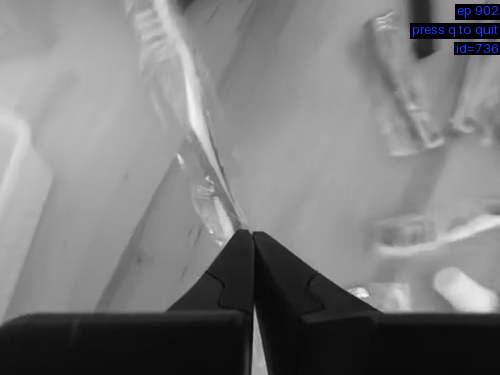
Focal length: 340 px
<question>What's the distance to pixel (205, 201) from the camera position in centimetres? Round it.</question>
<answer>about 18 centimetres</answer>
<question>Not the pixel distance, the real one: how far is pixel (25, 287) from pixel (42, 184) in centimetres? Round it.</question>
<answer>about 6 centimetres</answer>
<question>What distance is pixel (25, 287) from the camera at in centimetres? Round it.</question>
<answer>about 16 centimetres</answer>
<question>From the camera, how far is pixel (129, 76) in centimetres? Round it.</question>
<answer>about 19 centimetres</answer>
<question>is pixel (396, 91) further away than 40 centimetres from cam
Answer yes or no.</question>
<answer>no</answer>
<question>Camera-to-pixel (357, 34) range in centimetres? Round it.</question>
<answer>about 21 centimetres</answer>
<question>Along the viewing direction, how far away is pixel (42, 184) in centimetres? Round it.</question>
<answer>about 16 centimetres</answer>
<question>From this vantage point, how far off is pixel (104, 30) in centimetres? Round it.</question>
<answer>about 19 centimetres</answer>
